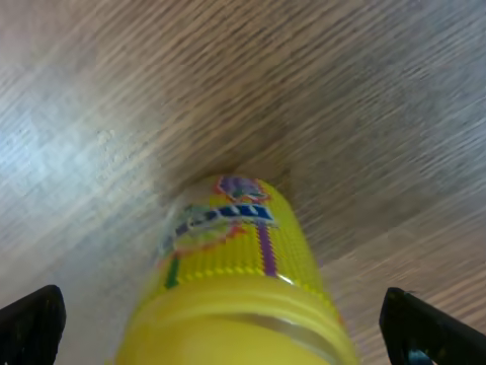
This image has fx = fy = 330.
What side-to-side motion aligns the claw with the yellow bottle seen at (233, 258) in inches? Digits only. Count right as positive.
0.1

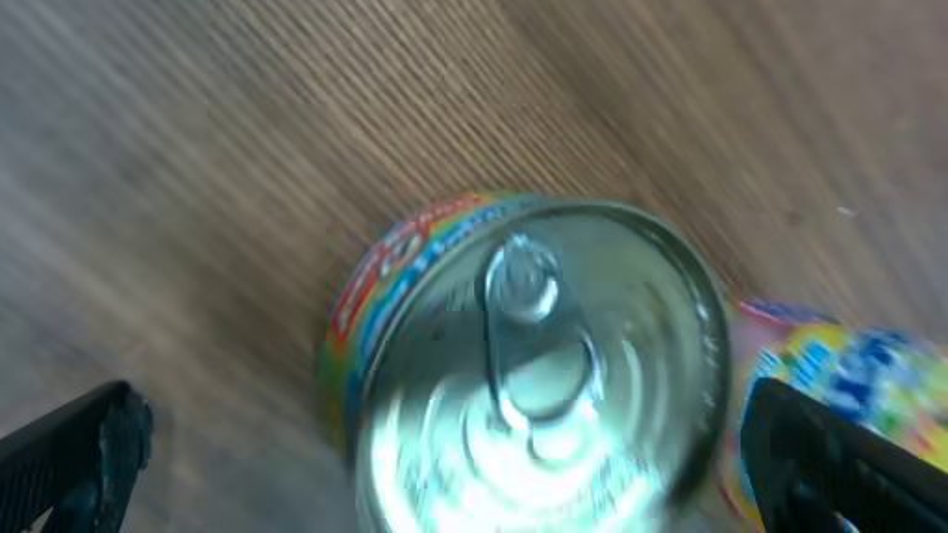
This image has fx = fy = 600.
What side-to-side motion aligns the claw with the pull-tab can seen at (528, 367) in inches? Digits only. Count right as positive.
0.6

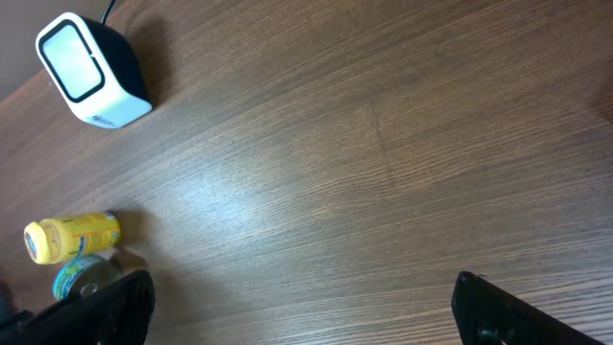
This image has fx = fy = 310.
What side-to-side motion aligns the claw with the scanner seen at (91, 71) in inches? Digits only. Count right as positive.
-10.3

